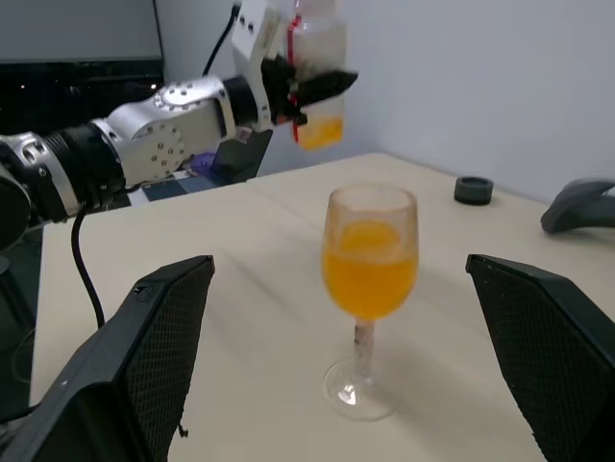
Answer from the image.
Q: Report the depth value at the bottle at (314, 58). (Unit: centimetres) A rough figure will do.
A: 36 centimetres
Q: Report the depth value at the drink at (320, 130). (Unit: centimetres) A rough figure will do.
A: 41 centimetres
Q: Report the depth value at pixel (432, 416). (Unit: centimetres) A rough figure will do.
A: 29 centimetres
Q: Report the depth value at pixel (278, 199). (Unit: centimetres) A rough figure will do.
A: 69 centimetres
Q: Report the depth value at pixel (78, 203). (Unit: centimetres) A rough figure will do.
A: 29 centimetres
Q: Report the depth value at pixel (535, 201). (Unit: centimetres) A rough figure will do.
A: 64 centimetres
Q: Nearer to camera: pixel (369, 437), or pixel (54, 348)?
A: pixel (369, 437)
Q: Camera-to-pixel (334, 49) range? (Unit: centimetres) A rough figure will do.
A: 36 centimetres
